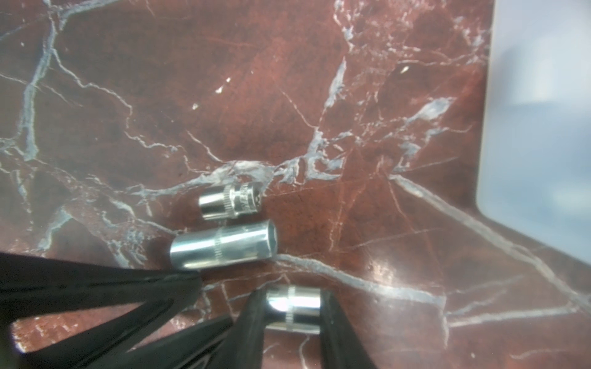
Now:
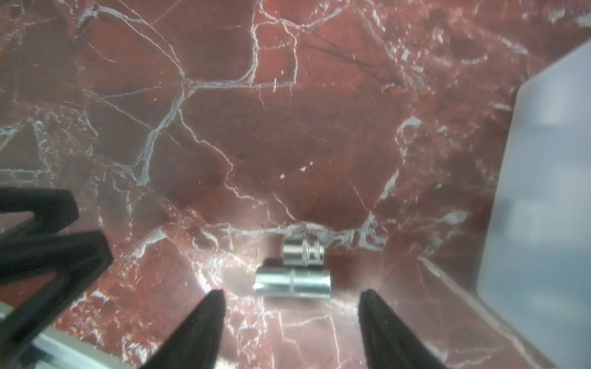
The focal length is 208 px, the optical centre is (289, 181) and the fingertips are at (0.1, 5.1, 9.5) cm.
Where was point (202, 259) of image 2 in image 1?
[118, 235]
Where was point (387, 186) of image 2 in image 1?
[333, 86]
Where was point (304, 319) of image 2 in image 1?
[254, 286]
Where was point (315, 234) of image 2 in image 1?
[249, 174]
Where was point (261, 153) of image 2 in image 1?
[163, 82]
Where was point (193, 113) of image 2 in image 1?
[70, 50]
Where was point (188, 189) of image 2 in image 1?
[84, 151]
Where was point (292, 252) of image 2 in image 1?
[211, 204]
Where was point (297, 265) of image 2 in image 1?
[225, 221]
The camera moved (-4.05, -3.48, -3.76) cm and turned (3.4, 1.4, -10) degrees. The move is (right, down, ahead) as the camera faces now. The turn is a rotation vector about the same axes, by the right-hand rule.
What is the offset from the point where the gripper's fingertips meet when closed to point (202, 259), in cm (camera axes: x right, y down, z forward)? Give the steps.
Same point in image 1: (118, 235)
Lens distortion: small
With the camera's turn undone = (118, 235) rotated by (-3.4, -1.4, 10) degrees = (99, 217)
Parallax in x = 99 - 202 = -103 px
Pixels from centre = 99 - 289 = -190 px
Depth = (focal length * move right - pixels from centre * move ahead) / parallax = (208 * (-4.05) - (-190) * (-3.76)) / (-103) = (-842.4 - 714.4) / (-103) = -1556.8 / (-103) = 15.1 cm
Right of the camera ~ -6.3 cm
Down from the camera ~ 5.3 cm
From the fingertips = (right, down, depth) - fingertips = (-6.3, 5.3, 15.1) - (0.1, 5.1, 9.5) = (-6.4, 0.2, 5.6) cm
Would closing now pinch that exact spot? no
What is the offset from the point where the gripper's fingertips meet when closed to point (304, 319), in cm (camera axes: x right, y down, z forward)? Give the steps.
Same point in image 1: (254, 286)
Lens distortion: small
With the camera's turn undone = (254, 286) rotated by (-3.4, -1.4, 10) degrees = (228, 294)
Parallax in x = 228 - 304 = -76 px
Pixels from centre = 228 - 289 = -61 px
Depth = (focal length * move right - pixels from centre * move ahead) / parallax = (208 * (-4.05) - (-61) * (-3.76)) / (-76) = (-842.4 - 229.36) / (-76) = -1071.76 / (-76) = 14.1 cm
Right of the camera ~ 1.0 cm
Down from the camera ~ 8.7 cm
From the fingertips = (right, down, depth) - fingertips = (1.0, 8.7, 14.1) - (0.1, 5.1, 9.5) = (0.9, 3.6, 4.6) cm
Would closing now pinch that exact spot? no
